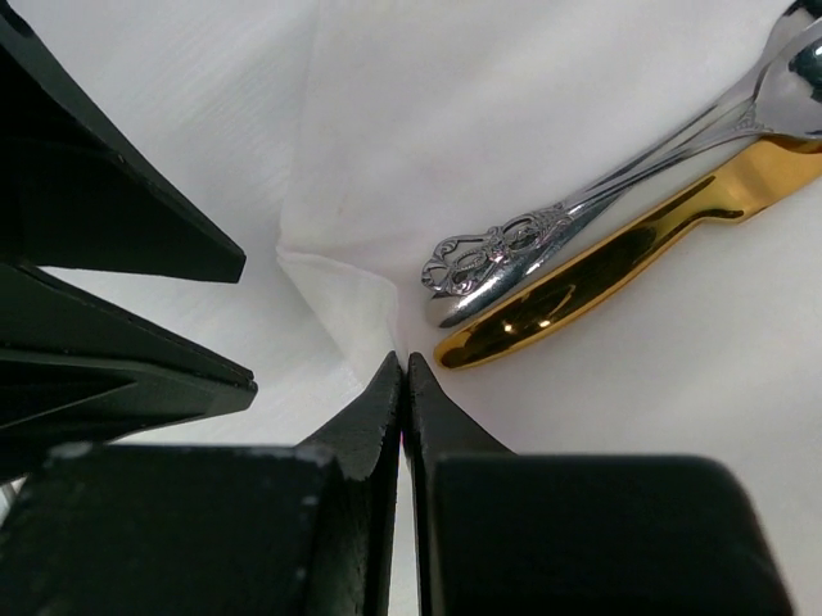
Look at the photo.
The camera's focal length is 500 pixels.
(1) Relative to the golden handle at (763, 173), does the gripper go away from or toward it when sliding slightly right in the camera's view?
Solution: toward
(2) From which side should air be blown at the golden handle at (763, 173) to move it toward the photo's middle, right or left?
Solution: right
